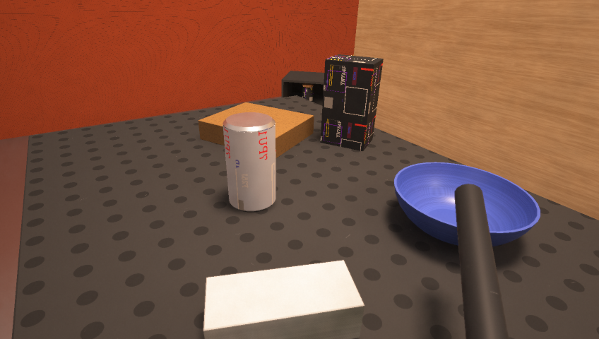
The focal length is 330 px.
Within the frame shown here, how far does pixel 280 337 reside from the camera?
0.268 meters

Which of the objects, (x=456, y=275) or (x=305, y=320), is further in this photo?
(x=456, y=275)

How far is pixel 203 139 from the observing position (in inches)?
26.50

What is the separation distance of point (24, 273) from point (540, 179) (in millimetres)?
882

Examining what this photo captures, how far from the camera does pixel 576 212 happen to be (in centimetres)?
47.5

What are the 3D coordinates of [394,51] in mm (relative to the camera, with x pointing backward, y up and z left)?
(-945, 332, -268)

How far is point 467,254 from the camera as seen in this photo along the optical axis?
0.228 meters

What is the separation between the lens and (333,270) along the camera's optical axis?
0.305 metres

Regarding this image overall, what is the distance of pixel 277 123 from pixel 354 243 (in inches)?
12.79

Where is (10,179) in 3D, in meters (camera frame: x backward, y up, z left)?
(-2.265, -0.069, 1.958)

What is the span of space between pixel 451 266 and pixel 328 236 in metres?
0.142

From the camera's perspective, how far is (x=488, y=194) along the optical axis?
18.08 inches

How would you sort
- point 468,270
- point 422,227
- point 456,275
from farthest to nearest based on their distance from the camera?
point 422,227 > point 456,275 > point 468,270

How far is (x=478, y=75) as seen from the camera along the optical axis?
76.8cm

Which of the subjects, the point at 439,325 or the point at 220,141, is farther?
the point at 220,141

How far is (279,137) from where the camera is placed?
23.52 inches

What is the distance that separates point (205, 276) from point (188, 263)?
0.030m
